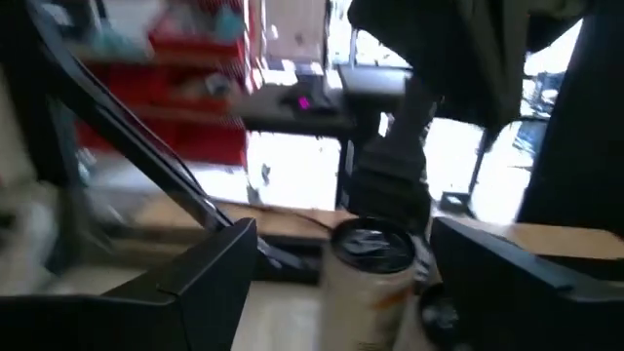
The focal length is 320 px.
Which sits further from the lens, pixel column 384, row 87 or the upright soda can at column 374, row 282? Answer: Comparing the upright soda can at column 374, row 282 with pixel column 384, row 87, the object at greater depth is pixel column 384, row 87.
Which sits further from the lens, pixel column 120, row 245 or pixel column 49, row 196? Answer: Comparing pixel column 49, row 196 with pixel column 120, row 245, the object at greater depth is pixel column 120, row 245.
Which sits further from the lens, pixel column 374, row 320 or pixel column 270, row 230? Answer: Comparing pixel column 270, row 230 with pixel column 374, row 320, the object at greater depth is pixel column 270, row 230.
